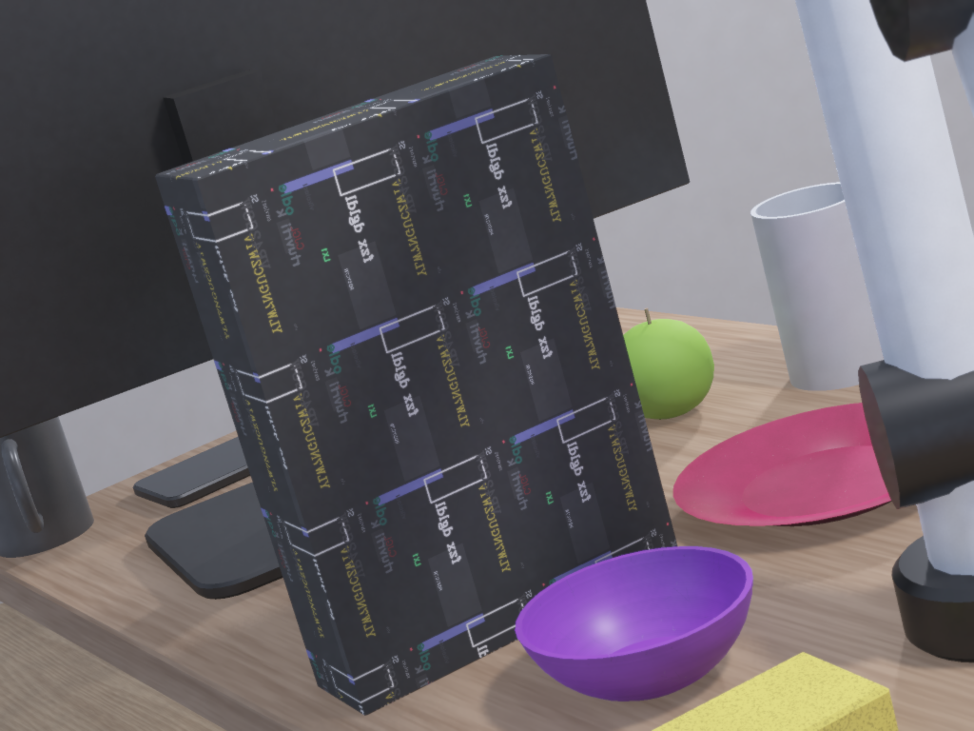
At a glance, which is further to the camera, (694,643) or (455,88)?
(455,88)

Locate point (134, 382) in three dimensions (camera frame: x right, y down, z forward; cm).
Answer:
(-21.2, 1.0, 119.8)

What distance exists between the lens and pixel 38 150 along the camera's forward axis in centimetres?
115.4

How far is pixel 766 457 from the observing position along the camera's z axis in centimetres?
112.6

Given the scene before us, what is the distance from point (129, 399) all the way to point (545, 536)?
2.683 m

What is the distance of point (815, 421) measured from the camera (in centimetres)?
114.4

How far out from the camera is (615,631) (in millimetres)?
952

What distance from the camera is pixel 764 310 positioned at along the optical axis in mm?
3660

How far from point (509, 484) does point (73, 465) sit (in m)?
0.477

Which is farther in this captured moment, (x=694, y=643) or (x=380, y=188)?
(x=380, y=188)

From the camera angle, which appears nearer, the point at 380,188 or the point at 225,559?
the point at 380,188

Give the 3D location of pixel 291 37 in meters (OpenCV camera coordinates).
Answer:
(-0.118, -0.199, 1.205)

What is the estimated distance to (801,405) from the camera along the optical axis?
121.6 cm

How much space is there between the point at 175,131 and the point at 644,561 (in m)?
0.412

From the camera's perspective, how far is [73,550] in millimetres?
1325

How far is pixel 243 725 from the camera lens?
3.382 ft

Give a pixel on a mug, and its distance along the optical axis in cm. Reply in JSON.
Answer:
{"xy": [816, 286], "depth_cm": 120.8}

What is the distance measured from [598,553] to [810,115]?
266.9 centimetres
